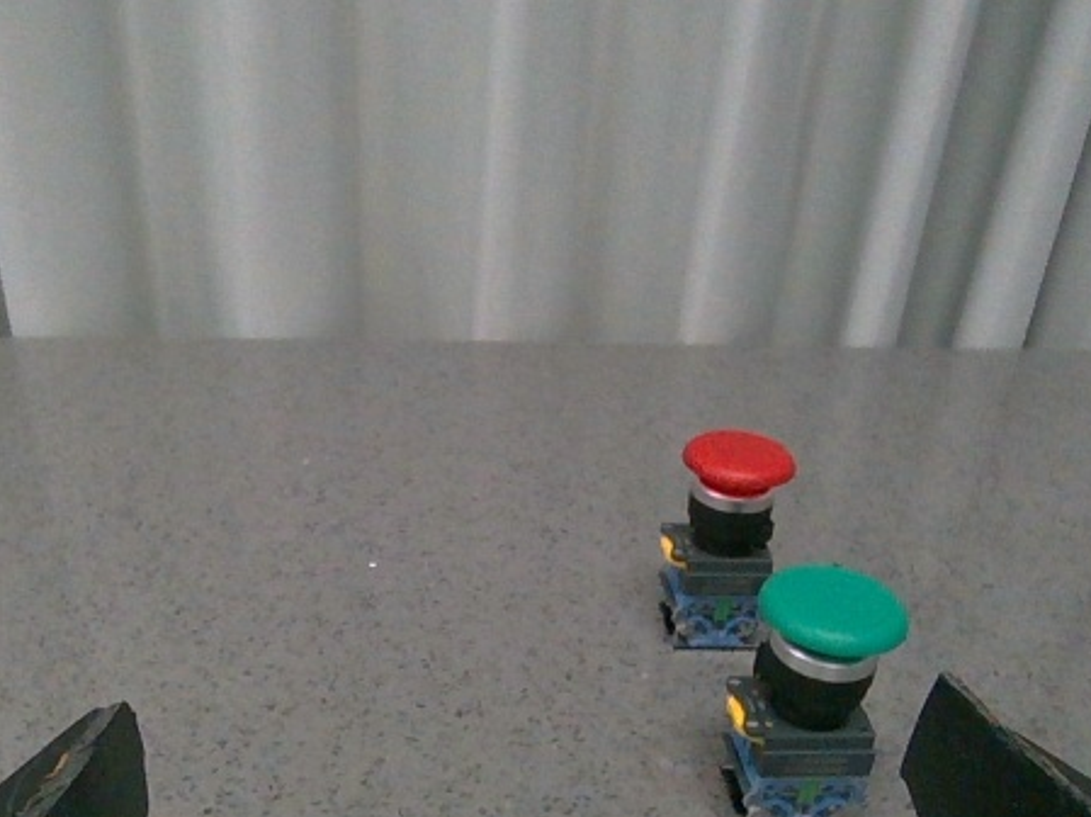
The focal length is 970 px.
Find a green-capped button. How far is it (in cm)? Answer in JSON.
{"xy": [829, 611], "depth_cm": 25.9}
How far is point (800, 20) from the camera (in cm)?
58.6
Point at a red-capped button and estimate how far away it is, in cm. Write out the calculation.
Position in the image: (739, 465)
Edges: (686, 464), (795, 464)
Span in the image = 795 - 686 = 109 px
True span ~ 3.7 cm
Depth = focal length * true span / span in the image = 970 * 3.7 / 109 = 32.9 cm
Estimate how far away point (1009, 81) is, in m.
0.606
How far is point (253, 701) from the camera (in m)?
0.342
